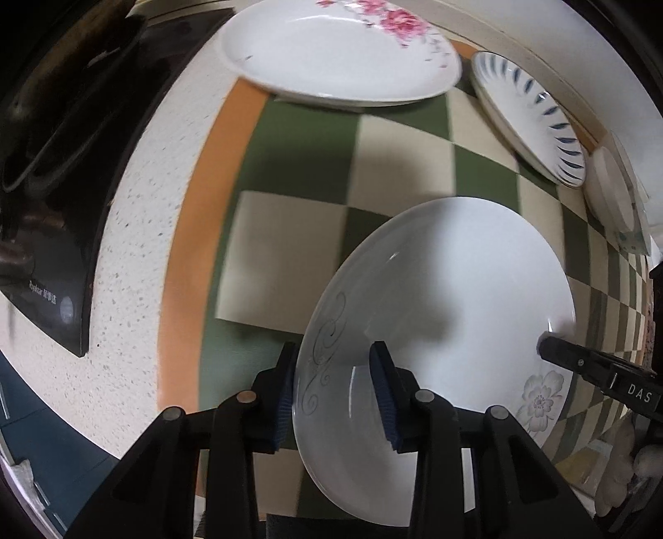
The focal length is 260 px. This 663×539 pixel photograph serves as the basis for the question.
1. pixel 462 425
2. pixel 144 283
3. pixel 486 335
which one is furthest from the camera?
pixel 486 335

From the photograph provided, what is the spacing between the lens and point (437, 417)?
0.07 metres

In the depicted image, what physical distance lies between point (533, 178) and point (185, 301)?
336 mm

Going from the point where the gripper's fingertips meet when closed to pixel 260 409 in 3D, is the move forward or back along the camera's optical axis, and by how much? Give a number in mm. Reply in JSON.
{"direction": "back", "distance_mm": 55}

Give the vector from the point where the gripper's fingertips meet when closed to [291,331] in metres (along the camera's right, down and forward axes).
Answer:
(-0.025, -0.004, 0.022)

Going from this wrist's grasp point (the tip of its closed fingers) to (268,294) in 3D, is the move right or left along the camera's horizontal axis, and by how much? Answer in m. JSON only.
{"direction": "left", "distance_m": 0.039}

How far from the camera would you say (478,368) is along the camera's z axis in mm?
165

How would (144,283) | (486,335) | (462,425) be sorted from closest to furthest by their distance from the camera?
(462,425), (144,283), (486,335)

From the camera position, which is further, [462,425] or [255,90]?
[255,90]

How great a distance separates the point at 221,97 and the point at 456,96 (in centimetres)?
22.0

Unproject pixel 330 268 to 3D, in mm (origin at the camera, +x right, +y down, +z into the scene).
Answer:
(-1, -8, 157)

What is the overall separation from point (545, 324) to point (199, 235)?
278 millimetres

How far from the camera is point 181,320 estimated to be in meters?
0.14

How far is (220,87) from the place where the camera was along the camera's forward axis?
153 millimetres

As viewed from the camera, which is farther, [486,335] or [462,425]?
[486,335]

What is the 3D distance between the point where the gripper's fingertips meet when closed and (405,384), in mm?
48

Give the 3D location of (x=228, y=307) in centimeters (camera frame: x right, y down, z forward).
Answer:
(-6.6, 1.6, 15.0)

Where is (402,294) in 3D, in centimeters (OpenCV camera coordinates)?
(4.3, 0.8, 15.4)

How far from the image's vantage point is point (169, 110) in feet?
0.48

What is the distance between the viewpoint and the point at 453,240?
150 millimetres

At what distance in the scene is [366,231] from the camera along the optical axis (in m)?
0.16

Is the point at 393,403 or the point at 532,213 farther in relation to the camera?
the point at 532,213

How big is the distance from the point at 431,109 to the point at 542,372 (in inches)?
10.02

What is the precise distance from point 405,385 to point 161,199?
0.622 ft

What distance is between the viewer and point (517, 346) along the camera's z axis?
0.17 m

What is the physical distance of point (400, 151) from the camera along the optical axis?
16.9 centimetres
